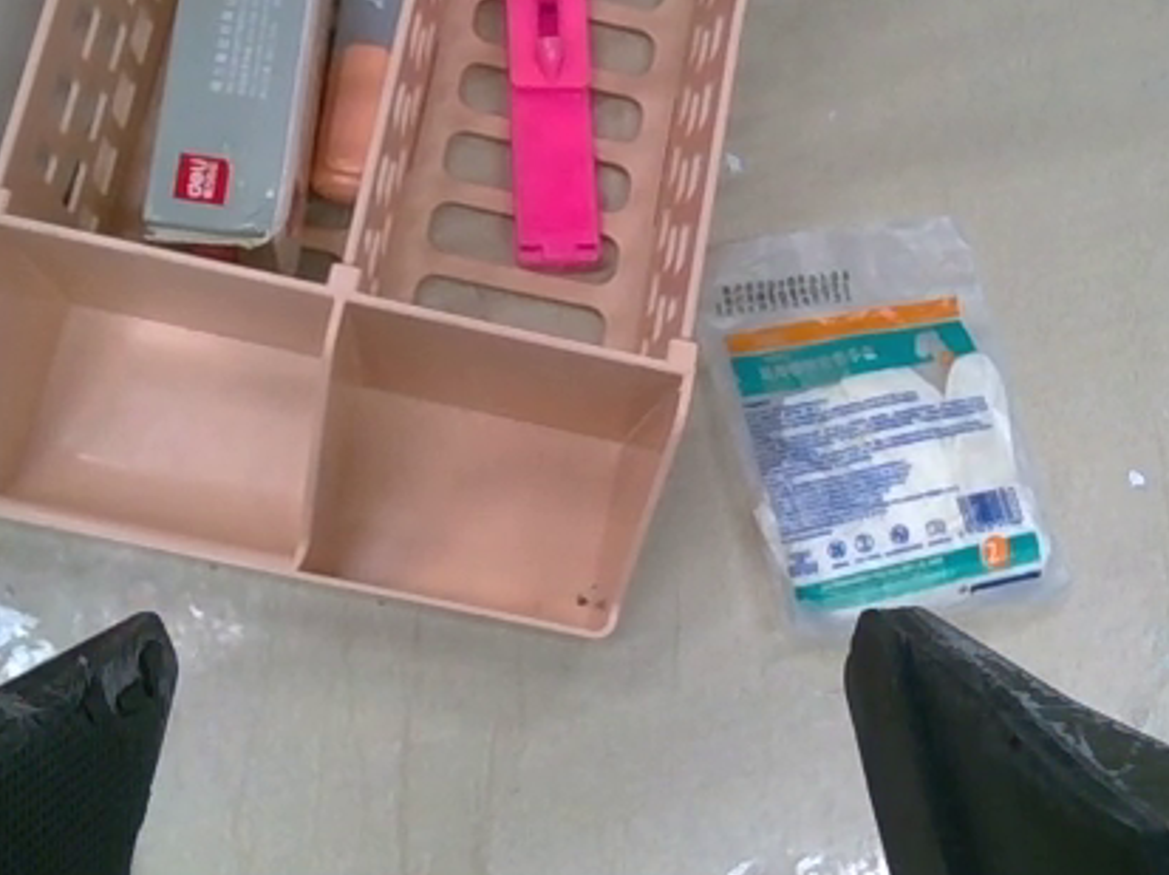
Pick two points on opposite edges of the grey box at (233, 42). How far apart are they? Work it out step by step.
Physical size ≈ 3.6 cm
Endpoints: (174, 33), (317, 55)
Size in the image = √((317 − 174)² + (55 − 33)²) = 145 px
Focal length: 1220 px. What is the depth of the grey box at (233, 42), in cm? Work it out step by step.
Distance from the camera = focal length × physical size / size in the image = 1220 × 3.6 / 145 = 30.3 cm
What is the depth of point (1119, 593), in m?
0.38
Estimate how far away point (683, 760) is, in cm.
35.4
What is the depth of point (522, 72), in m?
0.37
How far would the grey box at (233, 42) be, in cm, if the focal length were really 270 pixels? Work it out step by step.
Distance from the camera = focal length × physical size / size in the image = 270 × 3.6 / 145 = 6.7 cm
